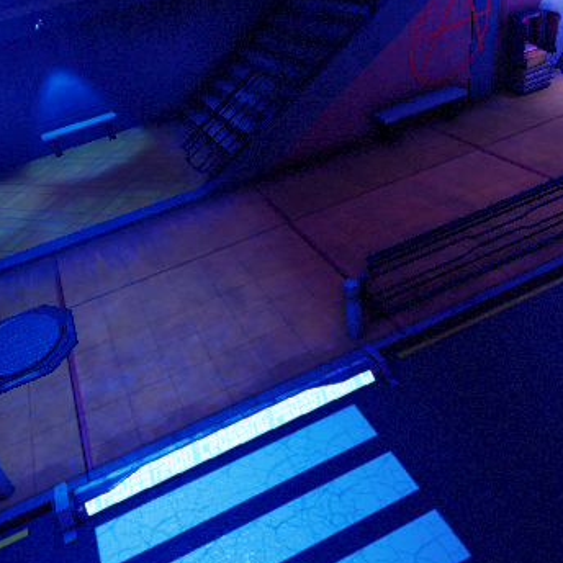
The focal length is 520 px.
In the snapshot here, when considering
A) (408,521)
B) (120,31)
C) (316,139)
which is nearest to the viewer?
(408,521)

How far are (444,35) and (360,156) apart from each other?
3753mm

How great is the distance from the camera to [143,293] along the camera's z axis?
10.0 m

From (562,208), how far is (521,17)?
6.41 meters

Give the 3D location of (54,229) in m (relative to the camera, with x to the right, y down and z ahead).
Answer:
(-5.63, -1.30, 12.33)

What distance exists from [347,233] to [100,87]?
410 inches

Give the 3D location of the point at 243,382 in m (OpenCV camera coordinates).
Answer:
(-0.62, 1.47, 8.03)

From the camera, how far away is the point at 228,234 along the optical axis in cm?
1124

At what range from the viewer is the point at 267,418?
7.55m

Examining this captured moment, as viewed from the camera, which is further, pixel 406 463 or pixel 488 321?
pixel 488 321

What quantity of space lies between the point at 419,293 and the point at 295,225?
10.6 ft

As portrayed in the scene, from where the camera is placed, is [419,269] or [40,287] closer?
[419,269]

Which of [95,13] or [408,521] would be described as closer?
[408,521]

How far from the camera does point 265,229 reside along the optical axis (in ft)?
36.7

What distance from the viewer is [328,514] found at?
259 inches

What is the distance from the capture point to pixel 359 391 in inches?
311

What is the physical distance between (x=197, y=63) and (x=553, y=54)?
35.5 feet

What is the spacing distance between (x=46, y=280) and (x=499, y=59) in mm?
13299

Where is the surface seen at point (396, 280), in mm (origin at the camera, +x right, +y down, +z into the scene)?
(1934, -69, 9371)

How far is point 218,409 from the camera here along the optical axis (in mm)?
7682

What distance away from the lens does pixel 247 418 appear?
755cm

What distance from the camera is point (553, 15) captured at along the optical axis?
13825mm

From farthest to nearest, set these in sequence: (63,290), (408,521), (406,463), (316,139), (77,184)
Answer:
(77,184) → (316,139) → (63,290) → (406,463) → (408,521)
